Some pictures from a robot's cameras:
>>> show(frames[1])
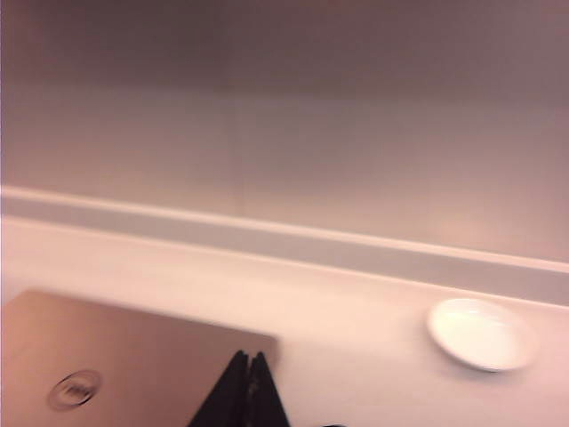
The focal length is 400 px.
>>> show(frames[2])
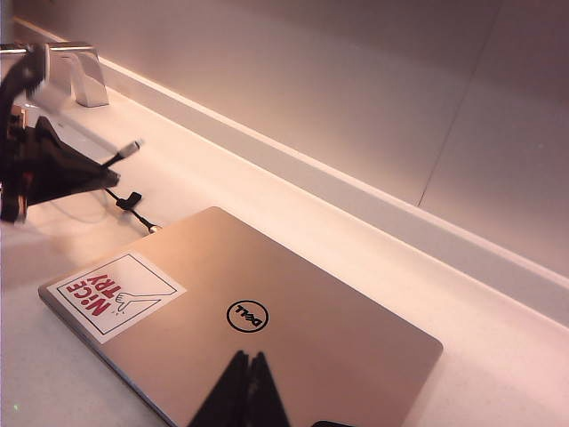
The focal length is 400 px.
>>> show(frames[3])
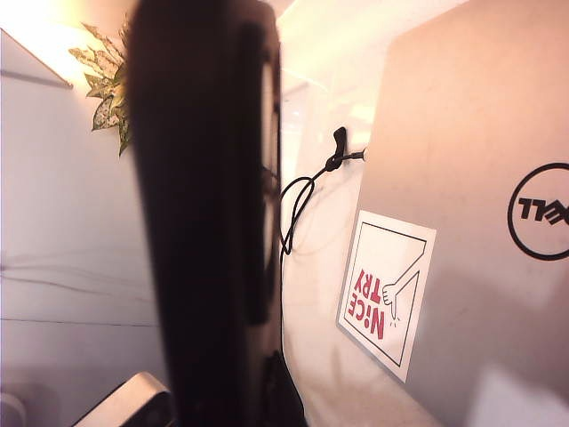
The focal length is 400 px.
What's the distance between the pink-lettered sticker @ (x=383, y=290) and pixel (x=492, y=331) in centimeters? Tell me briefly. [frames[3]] About 8.9 centimeters, straight-line.
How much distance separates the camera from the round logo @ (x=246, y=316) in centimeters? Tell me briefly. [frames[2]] Depth: 38.4 centimeters.
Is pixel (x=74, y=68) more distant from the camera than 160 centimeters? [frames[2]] Nope
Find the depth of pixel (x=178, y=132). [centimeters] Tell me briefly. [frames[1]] 54.3 centimeters, roughly.
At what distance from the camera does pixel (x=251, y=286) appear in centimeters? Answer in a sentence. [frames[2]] The camera is 42.0 centimeters from pixel (x=251, y=286).
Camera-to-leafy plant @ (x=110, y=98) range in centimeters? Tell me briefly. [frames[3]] 100.6 centimeters.
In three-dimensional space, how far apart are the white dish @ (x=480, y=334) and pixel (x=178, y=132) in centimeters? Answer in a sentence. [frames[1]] I get 44.2 centimeters.
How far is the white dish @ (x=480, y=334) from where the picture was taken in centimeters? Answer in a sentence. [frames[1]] I'd estimate 44.5 centimeters.
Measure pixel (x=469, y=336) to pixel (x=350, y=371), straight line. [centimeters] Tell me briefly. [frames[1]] 14.2 centimeters
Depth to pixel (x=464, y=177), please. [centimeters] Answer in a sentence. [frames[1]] Its depth is about 47.1 centimeters.
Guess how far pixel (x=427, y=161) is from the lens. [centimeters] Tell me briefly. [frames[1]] Roughly 47.3 centimeters from the viewpoint.
